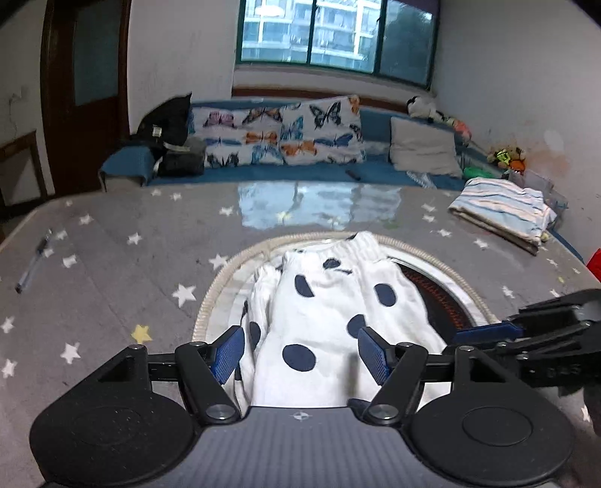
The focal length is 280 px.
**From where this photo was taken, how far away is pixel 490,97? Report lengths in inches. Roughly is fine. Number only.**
65

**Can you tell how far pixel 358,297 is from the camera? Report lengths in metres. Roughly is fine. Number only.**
0.21

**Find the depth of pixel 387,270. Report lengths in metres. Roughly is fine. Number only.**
0.24

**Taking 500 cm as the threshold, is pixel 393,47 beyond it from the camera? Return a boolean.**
false

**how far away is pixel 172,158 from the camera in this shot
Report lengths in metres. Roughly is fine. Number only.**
1.23

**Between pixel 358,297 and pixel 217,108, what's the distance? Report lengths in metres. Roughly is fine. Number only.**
1.78

